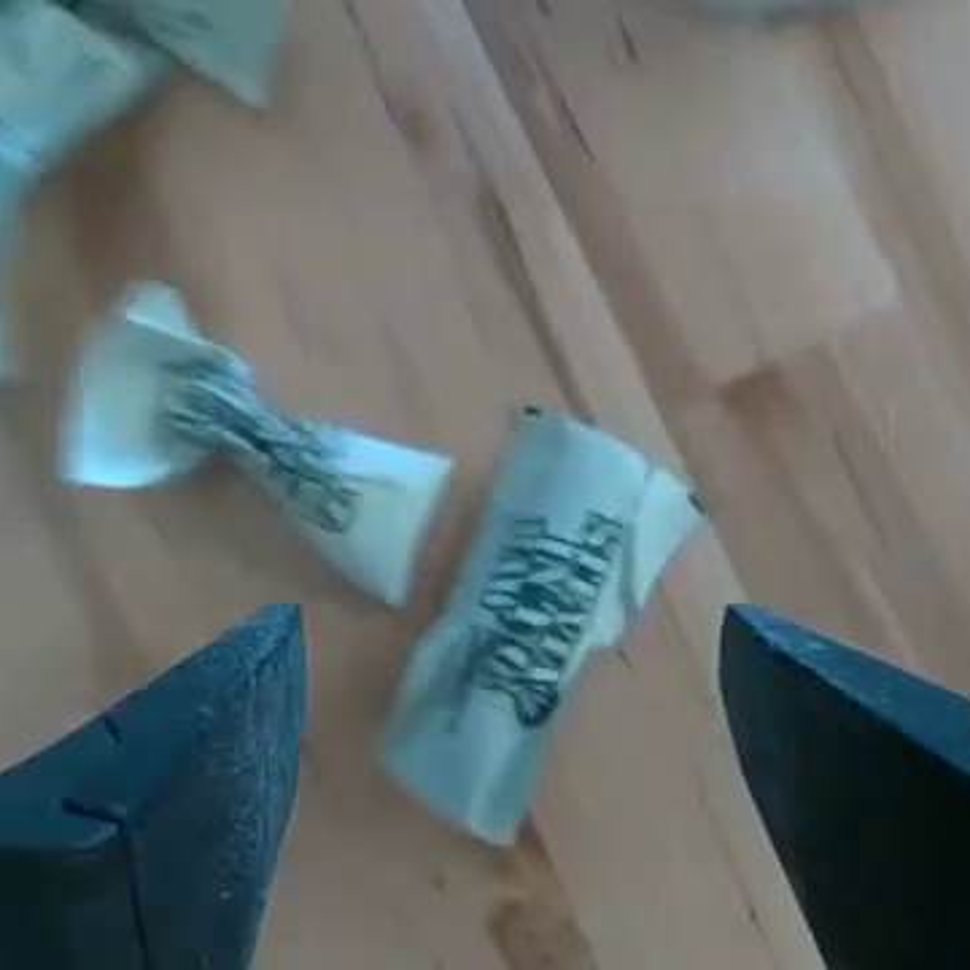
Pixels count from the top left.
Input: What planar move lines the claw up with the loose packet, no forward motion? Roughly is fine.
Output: 0.00 metres to the right and 0.01 metres down.
